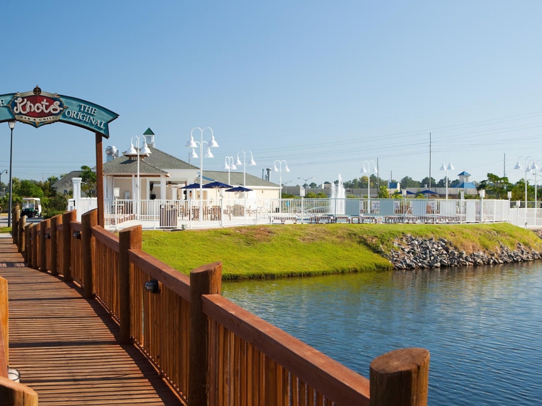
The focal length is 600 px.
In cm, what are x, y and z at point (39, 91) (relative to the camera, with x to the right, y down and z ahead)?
(-487, -235, 1229)

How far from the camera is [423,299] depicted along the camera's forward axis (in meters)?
21.8

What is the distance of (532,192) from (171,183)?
159 ft

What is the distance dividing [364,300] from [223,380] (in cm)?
1735

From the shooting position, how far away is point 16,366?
5.87 m

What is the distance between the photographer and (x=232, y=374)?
409 centimetres

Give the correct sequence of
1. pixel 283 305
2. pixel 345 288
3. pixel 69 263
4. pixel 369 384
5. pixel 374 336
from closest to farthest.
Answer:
pixel 369 384 → pixel 69 263 → pixel 374 336 → pixel 283 305 → pixel 345 288

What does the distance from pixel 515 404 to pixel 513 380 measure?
4.62 ft

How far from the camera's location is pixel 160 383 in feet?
18.4

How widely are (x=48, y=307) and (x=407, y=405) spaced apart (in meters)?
7.50

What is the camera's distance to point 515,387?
1190 cm

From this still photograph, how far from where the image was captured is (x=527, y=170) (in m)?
48.1

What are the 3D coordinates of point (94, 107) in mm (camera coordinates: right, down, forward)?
(-3686, -2001, 12290)

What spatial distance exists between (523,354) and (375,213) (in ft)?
86.9

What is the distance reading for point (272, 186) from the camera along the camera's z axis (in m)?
62.0

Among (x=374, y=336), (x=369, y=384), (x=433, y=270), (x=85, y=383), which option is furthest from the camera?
(x=433, y=270)

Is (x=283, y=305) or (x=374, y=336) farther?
(x=283, y=305)

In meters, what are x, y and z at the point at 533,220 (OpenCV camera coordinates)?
(19.66, 1.31, 45.52)

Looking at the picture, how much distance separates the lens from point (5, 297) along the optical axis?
164 inches

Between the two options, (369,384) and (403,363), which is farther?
(369,384)

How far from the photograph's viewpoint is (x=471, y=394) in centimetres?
1140

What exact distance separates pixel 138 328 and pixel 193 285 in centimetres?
279
